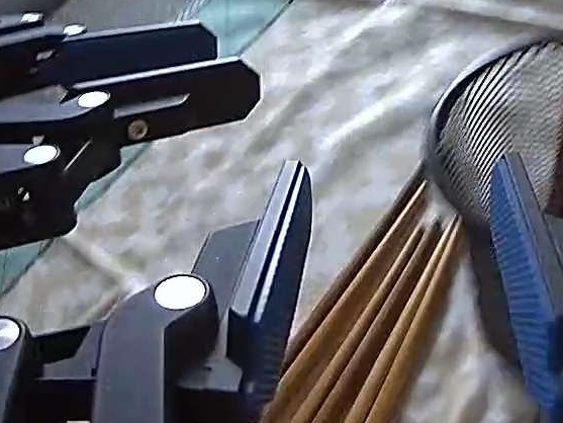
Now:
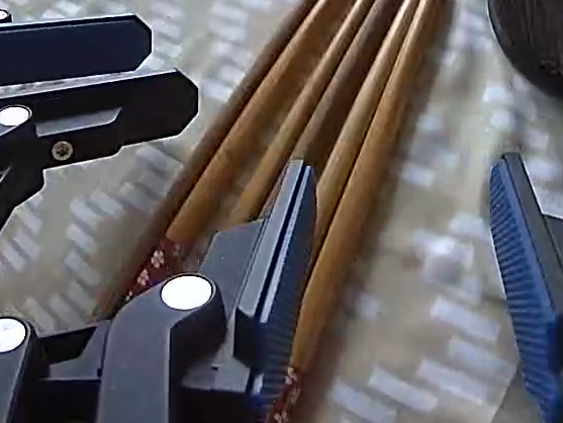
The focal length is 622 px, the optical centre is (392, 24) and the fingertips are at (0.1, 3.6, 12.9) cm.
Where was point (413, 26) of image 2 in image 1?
[420, 310]
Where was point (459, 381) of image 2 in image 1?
out of view
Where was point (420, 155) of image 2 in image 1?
[418, 399]
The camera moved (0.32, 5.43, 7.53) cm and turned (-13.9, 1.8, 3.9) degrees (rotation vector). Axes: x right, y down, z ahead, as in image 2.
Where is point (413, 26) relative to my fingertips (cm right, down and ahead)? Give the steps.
Match in image 1: (420, 310)
Lens distortion: too large to triangulate
Depth ~ 17.5 cm
Right of the camera = (x - centre x) * depth / focal length = (413 - 392) * 17.5 / 622 = 0.6 cm
Down from the camera = (y - centre y) * depth / focal length = (26 - 24) * 17.5 / 622 = 0.1 cm
Offset = (right, down, depth) - fingertips = (0.6, 0.1, 17.5) - (0.1, 3.6, 12.9) = (0.5, -3.5, 4.6) cm
Between the fingers? no
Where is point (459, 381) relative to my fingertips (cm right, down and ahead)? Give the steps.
Match in image 1: out of view, so can't triangulate
Depth ~ 11.4 cm
Right of the camera ~ 1.4 cm
Down from the camera ~ 7.4 cm
Offset = (right, down, depth) - fingertips = (1.4, 7.4, 11.4) - (0.1, 3.6, 12.9) = (1.3, 3.8, -1.5) cm
Between the fingers? no
